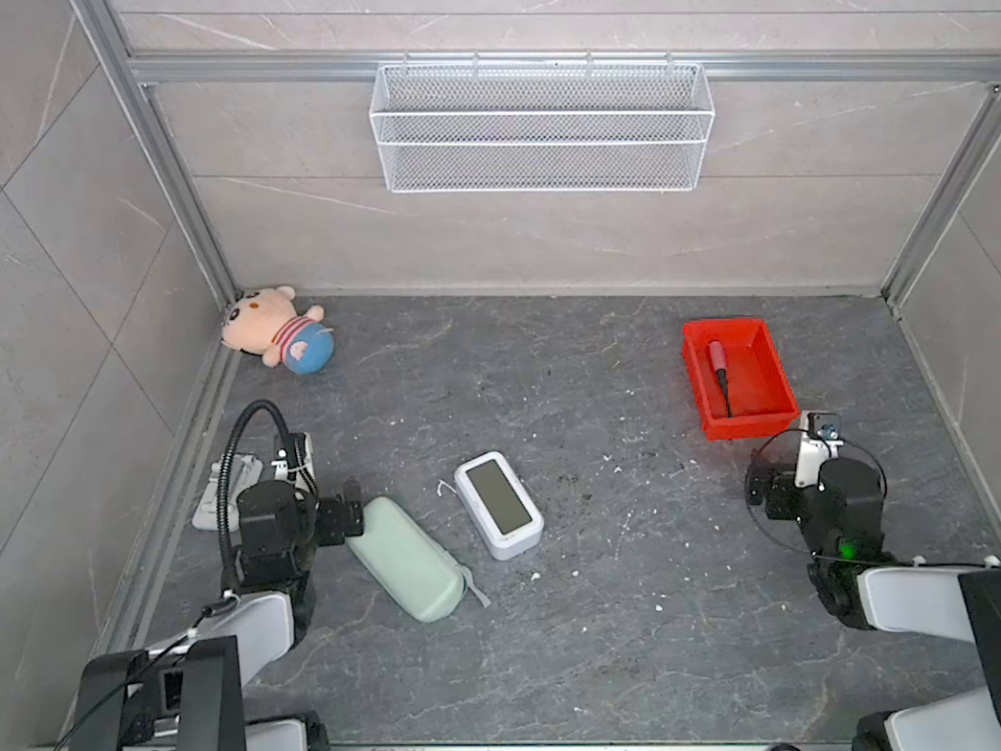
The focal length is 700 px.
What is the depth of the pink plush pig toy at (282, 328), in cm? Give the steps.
Actual size ~ 18.4 cm
Endpoints: (230, 302), (335, 355)
Size in pixels = sqrt((335 - 230)**2 + (355 - 302)**2) = 118 px
Distance from the camera = focal length * actual size / size in pixels = 700 * 18.4 / 118 = 109.2 cm
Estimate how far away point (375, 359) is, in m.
1.146
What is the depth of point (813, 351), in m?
1.161
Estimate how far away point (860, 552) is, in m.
0.731
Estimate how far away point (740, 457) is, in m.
1.028
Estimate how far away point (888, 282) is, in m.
1.261
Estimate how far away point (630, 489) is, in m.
0.991
